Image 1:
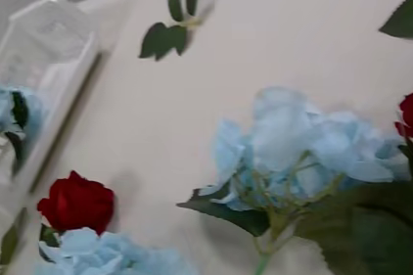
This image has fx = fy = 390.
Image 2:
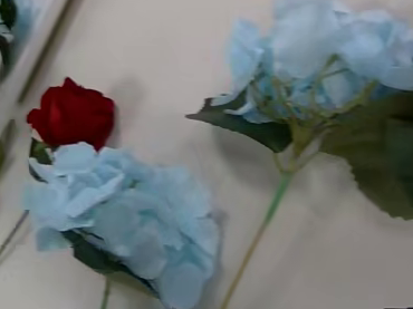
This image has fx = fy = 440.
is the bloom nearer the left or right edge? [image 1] left
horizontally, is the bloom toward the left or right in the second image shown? left
